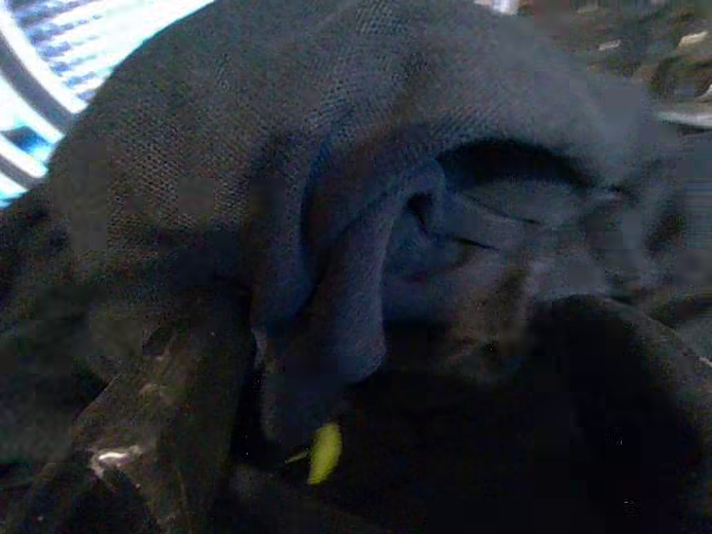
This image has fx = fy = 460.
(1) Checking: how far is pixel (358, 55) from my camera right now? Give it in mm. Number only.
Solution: 72
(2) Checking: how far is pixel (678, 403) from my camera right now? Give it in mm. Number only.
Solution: 65
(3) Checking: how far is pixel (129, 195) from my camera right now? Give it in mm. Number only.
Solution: 82
